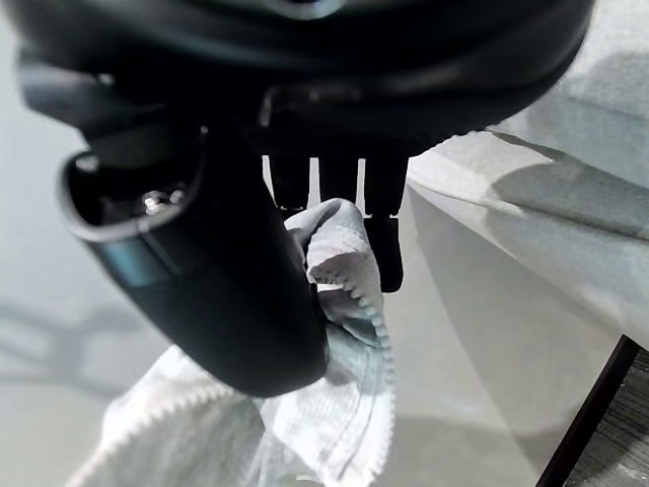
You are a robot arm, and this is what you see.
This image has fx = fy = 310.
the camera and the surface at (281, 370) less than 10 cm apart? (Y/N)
Y.
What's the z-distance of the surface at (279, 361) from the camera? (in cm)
7.2 cm.
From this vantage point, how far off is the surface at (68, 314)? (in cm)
43.3 cm.
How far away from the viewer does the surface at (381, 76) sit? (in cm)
5.2 cm.
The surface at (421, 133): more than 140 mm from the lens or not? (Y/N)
N.
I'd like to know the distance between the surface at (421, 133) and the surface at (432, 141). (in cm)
0.7 cm.
